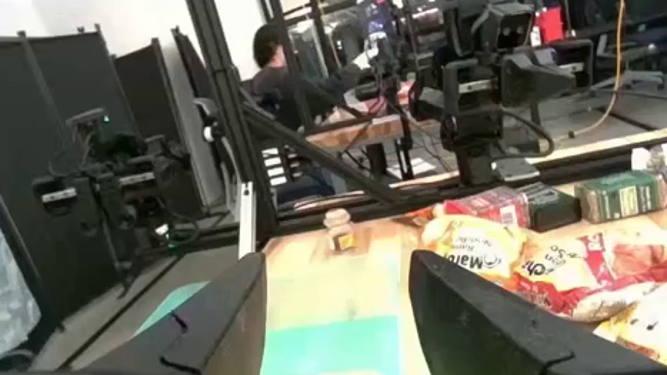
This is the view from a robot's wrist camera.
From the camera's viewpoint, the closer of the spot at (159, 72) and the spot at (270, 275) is the spot at (270, 275).
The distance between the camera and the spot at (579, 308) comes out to 36.1 cm.
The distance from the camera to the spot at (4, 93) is 248.8 cm.
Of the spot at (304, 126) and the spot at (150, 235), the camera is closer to the spot at (150, 235).
